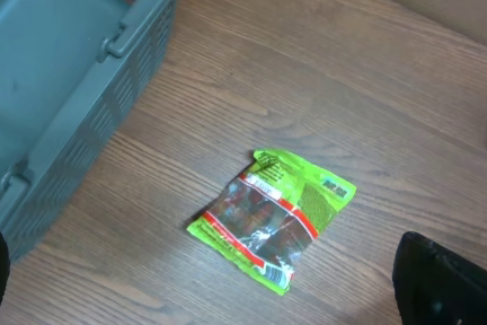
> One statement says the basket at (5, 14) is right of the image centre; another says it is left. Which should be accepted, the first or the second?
the second
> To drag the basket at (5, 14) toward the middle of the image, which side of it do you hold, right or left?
right
